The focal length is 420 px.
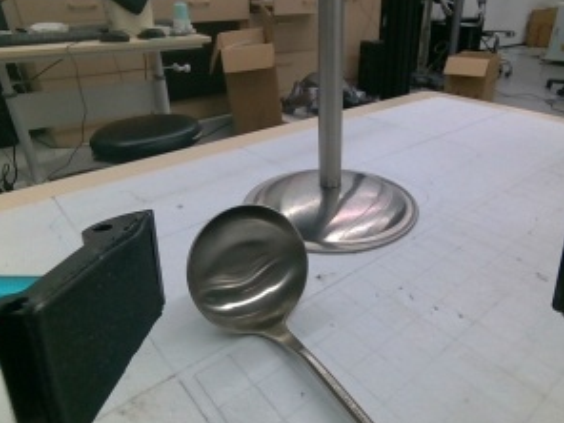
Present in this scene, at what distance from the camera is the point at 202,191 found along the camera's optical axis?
38.9 centimetres

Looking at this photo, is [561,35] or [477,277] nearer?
[477,277]

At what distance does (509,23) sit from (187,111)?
12.381ft

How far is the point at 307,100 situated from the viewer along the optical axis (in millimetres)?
2731

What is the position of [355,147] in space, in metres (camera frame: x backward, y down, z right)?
(-0.484, -0.076, 0.088)

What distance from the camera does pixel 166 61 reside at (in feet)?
7.030

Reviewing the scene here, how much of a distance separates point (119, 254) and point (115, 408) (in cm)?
15.0

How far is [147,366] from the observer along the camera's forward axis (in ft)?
0.700

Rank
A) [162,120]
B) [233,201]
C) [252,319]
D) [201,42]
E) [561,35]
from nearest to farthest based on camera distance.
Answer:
[252,319] < [233,201] < [162,120] < [201,42] < [561,35]

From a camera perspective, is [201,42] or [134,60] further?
[134,60]

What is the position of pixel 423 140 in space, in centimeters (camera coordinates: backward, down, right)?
(-50.0, -8.9, 17.7)

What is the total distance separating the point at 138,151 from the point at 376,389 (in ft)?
3.581

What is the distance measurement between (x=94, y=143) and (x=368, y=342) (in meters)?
1.137

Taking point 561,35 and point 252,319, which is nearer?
point 252,319

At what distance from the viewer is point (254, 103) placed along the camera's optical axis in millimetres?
2425

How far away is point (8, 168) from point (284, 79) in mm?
1791

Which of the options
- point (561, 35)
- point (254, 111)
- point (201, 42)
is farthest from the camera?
point (561, 35)

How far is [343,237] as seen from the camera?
0.303m

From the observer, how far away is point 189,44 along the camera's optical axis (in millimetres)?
1556

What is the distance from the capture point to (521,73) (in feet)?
13.025

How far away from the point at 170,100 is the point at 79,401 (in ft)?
9.404

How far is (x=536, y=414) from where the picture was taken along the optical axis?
0.575ft

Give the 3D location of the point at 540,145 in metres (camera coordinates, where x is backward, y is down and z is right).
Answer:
(-0.470, -0.079, 0.311)
